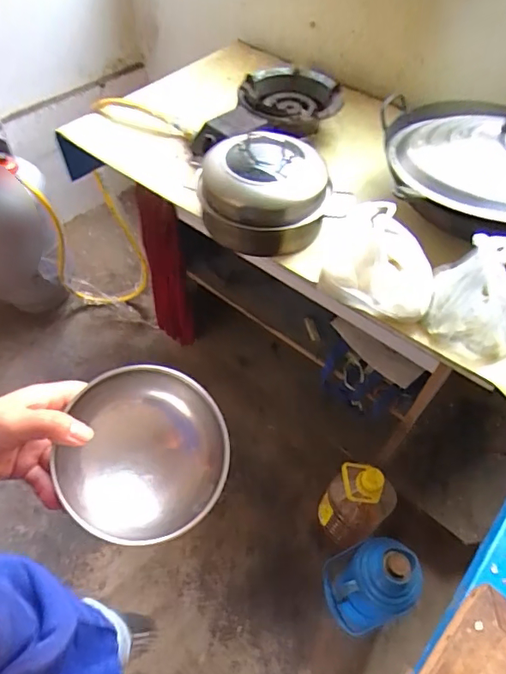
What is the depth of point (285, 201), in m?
0.885
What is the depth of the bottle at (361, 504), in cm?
121.1
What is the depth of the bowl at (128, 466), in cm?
41.3
